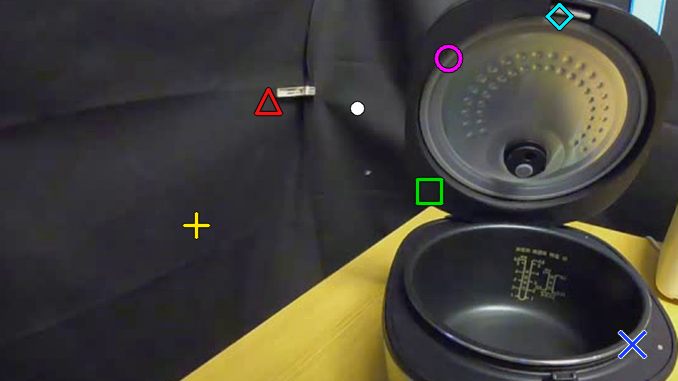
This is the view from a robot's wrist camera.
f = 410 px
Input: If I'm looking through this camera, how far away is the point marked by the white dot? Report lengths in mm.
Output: 955
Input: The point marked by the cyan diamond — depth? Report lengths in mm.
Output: 235
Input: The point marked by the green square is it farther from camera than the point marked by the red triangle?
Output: no
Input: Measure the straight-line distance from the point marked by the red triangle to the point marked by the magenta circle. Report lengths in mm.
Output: 687
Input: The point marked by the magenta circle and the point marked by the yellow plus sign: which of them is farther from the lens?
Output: point marked by the yellow plus sign
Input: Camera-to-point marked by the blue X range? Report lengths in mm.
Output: 188
